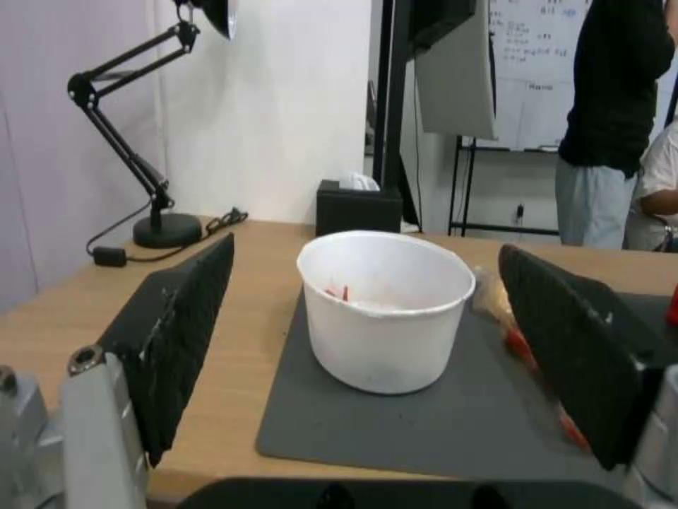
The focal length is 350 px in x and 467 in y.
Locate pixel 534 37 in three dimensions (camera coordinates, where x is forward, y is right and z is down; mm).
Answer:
(2504, 1441, -1199)

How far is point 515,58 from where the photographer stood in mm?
2545

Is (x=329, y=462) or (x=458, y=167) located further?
(x=458, y=167)

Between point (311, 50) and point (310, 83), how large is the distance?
5.7 cm

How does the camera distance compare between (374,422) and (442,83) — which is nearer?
(374,422)

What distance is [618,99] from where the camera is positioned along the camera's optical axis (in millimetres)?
1384

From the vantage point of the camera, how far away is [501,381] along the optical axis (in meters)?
0.434

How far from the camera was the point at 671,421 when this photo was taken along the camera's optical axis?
0.227 feet

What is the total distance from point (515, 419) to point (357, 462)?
187 millimetres

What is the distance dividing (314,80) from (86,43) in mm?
573

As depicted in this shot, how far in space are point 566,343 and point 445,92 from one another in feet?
6.411

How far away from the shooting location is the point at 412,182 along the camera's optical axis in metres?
2.873

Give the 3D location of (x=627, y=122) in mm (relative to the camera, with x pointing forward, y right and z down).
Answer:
(1382, 1176, -401)

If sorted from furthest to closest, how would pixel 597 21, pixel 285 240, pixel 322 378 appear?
pixel 597 21 → pixel 285 240 → pixel 322 378

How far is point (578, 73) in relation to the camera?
148.2cm

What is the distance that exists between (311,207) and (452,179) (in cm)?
216.2

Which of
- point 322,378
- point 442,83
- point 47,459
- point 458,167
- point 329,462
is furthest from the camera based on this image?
point 458,167

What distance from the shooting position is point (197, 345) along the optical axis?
4.03 inches

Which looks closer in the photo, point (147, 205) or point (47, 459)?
point (47, 459)

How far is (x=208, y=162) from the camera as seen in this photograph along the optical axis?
0.919 m

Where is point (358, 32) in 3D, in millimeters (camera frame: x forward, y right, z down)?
(832, 48, -406)

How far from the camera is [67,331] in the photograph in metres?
0.484

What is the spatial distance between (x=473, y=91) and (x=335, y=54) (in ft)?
3.778
